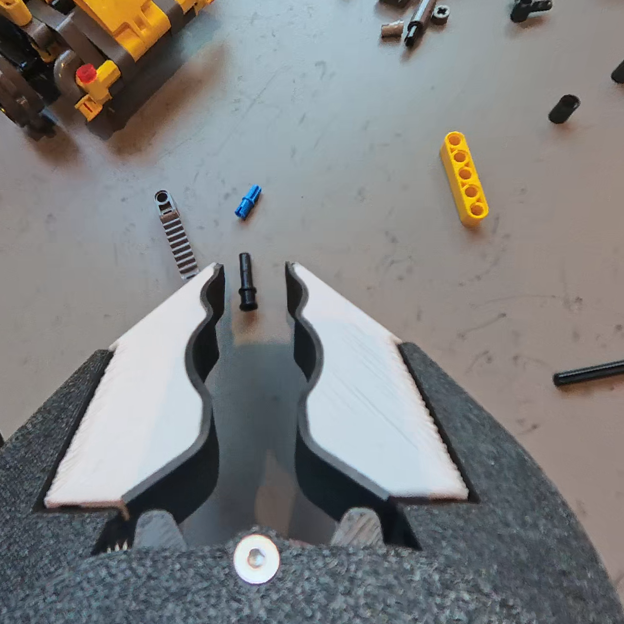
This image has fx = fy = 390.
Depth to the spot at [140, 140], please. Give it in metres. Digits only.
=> 0.178
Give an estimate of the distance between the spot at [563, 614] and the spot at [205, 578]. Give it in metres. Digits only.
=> 0.046
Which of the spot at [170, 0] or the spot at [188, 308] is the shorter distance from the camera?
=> spot at [188, 308]
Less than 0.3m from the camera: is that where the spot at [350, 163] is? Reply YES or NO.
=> YES.
